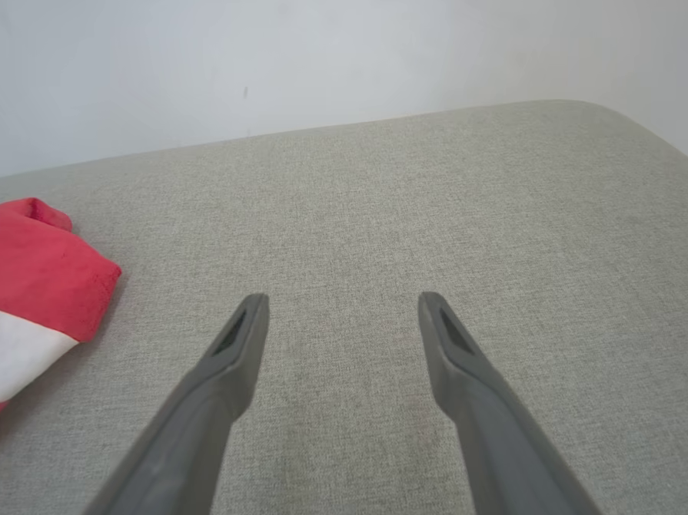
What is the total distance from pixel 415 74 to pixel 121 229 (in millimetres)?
414

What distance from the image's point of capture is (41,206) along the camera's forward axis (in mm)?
256

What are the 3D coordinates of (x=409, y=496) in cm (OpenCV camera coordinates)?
(2.6, 9.4, 14.5)

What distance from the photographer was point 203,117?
526 millimetres

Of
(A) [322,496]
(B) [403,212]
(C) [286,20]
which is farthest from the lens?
(C) [286,20]

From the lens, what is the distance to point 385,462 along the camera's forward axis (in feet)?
0.50

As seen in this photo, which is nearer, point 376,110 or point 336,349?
point 336,349

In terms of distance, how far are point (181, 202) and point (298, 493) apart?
22.3 cm

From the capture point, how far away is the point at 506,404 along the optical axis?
7.1 cm

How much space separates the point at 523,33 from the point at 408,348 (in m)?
0.49

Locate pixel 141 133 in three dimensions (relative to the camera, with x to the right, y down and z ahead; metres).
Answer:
(-0.285, -0.174, 0.532)

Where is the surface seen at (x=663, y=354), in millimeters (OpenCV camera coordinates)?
(152, 46, 170)

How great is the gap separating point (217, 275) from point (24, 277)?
0.09 meters

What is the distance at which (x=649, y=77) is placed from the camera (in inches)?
20.52

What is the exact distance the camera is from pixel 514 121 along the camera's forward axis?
35.9 centimetres

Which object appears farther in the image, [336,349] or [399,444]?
[336,349]

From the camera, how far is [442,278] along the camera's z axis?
212 millimetres

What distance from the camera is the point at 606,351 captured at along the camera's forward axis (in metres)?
0.17

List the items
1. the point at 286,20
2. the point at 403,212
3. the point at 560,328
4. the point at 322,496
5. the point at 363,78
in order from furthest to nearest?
the point at 363,78 > the point at 286,20 > the point at 403,212 > the point at 560,328 > the point at 322,496

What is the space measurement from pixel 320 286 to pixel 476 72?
444mm

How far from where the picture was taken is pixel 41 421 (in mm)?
174

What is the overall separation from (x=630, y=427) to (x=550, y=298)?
69mm
